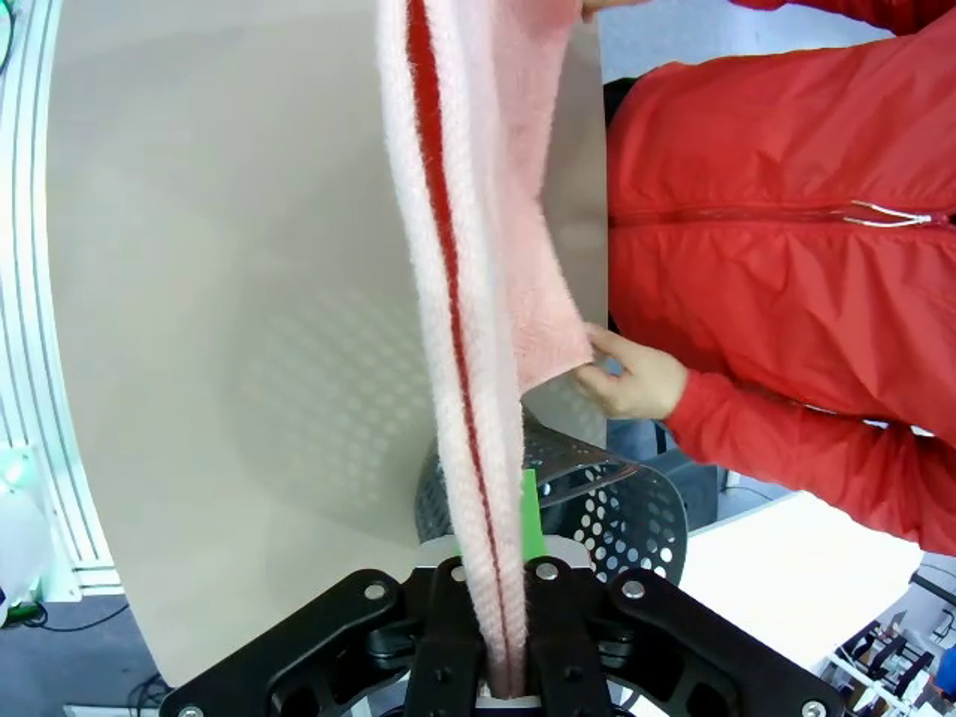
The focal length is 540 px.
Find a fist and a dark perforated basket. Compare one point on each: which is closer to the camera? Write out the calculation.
Fist: pixel (649, 387), depth ≈ 48.8 cm
Dark perforated basket: pixel (613, 504), depth ≈ 56.9 cm
Compare the depths: 48.8 < 56.9
Answer: fist
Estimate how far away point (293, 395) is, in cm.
51.3
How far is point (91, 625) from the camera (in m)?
1.38
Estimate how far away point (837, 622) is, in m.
1.03
